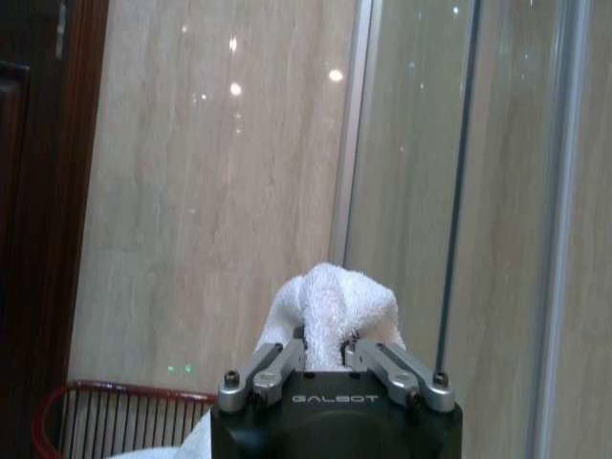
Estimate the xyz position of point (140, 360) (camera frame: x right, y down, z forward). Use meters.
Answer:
(-0.362, 0.206, 0.657)

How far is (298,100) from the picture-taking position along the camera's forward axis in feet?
2.33

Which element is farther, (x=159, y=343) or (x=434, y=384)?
(x=159, y=343)

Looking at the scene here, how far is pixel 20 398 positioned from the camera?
0.68 m

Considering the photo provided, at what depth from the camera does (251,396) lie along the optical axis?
0.12 m

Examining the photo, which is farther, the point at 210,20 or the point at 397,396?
the point at 210,20

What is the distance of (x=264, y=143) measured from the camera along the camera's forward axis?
69.9 centimetres

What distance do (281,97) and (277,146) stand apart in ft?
0.28

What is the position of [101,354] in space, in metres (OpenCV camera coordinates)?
(-0.437, 0.193, 0.646)

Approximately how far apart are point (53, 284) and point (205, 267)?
291mm

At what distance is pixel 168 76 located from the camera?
66.6 cm

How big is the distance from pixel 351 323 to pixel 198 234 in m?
0.57

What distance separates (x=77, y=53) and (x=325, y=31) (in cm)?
52.2

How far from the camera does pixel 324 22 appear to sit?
721 millimetres

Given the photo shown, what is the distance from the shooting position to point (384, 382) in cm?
13.2

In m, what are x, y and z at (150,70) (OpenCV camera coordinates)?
(-0.340, -0.262, 0.660)

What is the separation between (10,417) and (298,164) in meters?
0.77

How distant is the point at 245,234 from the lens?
0.69 m

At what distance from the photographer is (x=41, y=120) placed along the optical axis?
27.01 inches

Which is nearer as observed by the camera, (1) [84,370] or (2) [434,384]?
(2) [434,384]

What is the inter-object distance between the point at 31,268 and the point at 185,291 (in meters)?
0.35
